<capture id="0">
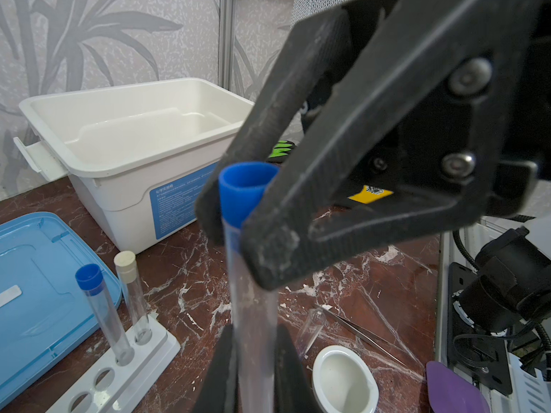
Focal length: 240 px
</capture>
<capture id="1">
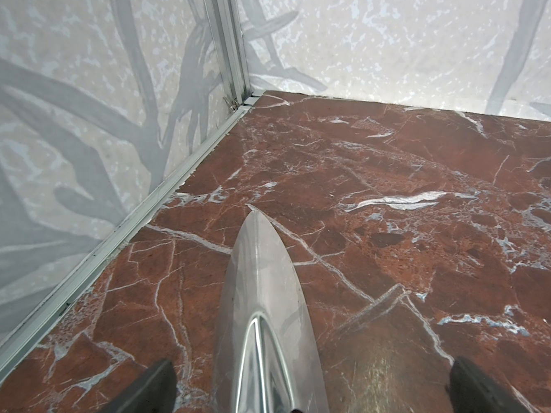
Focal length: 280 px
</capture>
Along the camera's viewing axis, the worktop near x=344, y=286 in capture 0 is 41.0 cm out.
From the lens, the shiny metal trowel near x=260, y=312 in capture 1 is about 16.5 cm away.
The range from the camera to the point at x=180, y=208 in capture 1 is 27.5 cm.
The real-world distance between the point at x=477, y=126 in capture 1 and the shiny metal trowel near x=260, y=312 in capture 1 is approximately 33.7 cm.
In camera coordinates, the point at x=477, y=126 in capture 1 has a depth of 31.6 cm.
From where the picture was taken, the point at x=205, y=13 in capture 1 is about 41.0 cm away.
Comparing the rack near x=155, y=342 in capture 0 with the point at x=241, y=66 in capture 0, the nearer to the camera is the rack near x=155, y=342 in capture 0.
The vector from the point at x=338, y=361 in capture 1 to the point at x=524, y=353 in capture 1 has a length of 11.3 cm.
